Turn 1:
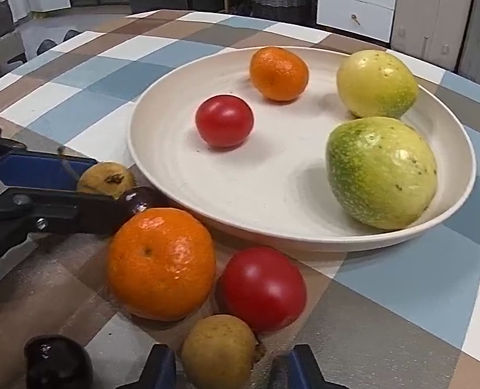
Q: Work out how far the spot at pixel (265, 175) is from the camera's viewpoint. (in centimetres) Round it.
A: About 21 centimeters
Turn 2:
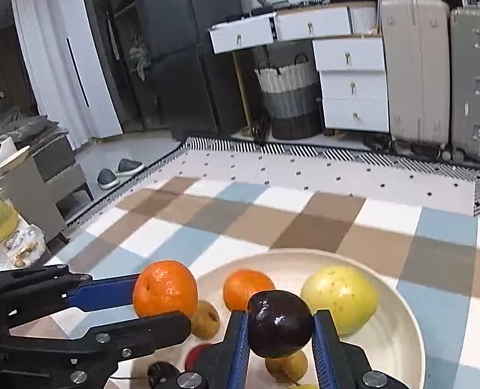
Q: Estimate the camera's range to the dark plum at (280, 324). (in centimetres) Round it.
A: About 11 centimeters
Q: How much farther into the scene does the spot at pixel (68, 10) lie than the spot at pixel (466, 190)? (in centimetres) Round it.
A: About 154 centimeters
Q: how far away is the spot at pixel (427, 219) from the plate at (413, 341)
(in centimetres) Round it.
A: About 18 centimeters
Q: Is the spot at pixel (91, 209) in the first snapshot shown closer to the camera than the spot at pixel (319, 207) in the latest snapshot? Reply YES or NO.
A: YES
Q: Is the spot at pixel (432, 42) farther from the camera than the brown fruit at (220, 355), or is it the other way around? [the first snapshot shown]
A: The spot at pixel (432, 42)
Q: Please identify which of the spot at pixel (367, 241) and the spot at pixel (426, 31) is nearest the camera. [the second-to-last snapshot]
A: The spot at pixel (367, 241)
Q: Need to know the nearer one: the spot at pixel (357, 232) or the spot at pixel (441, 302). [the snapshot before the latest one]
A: The spot at pixel (441, 302)
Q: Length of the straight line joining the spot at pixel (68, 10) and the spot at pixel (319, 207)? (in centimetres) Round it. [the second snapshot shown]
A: About 373 centimeters
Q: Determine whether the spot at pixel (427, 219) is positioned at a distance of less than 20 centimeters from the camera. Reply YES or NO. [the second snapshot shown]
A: NO
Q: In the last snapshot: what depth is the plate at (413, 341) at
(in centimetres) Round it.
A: About 17 centimeters
